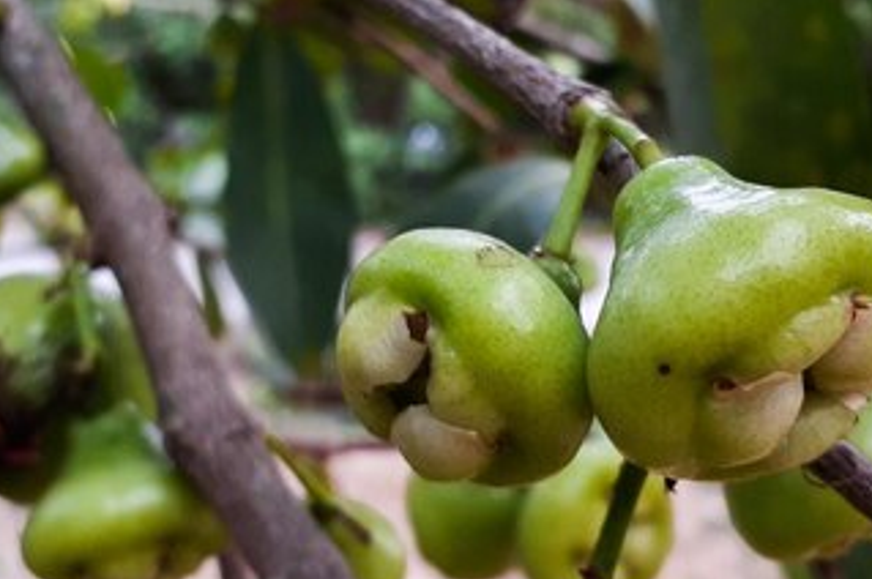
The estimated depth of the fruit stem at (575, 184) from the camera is 0.313 m.
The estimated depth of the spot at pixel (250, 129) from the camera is 0.723 m.
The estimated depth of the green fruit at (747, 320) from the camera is 0.287 m.
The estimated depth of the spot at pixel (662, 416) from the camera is 0.290 m.
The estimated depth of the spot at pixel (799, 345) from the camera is 0.288 m.
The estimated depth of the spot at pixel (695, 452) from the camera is 0.293 m.
